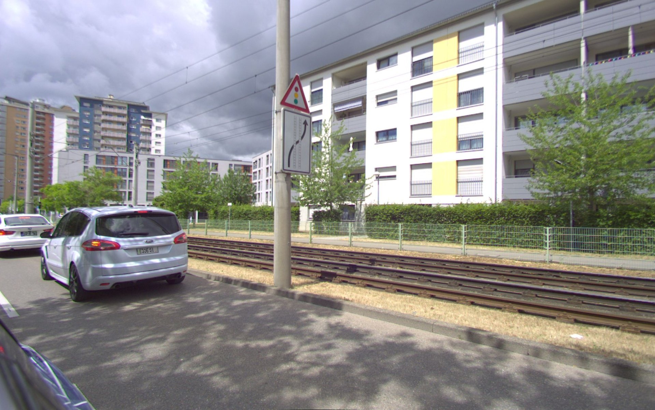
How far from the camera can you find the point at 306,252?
15.0 metres

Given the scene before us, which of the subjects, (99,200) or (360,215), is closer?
(360,215)

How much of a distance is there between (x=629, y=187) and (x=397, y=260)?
980 centimetres

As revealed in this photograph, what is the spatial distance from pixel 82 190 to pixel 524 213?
61.2 metres

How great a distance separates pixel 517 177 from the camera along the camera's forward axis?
70.8ft

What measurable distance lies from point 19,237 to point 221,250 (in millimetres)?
7260

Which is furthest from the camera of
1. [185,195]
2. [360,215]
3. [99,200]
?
[99,200]

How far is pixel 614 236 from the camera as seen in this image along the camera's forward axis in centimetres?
1341

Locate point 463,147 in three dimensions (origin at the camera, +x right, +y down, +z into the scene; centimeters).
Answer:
(902, -353, 2180)

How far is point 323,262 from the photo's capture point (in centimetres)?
1208

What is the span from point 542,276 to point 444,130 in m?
15.0

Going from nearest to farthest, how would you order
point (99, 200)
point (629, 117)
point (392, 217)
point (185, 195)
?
point (629, 117)
point (392, 217)
point (185, 195)
point (99, 200)

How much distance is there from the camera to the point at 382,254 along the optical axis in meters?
13.6

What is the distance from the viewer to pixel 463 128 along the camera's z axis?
857 inches

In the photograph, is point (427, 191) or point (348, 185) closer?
point (427, 191)

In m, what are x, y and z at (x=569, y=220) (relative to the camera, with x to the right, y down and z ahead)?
(10.47, 0.70, 14.43)

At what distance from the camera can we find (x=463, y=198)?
70.3ft

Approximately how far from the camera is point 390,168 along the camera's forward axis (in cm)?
2520

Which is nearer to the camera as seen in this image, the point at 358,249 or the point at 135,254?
the point at 135,254

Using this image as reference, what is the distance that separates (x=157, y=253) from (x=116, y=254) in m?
0.64

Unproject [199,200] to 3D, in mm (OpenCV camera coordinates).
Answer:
(-11097, -322, 30596)

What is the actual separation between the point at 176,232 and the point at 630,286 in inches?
396

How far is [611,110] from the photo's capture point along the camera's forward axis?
14054 millimetres
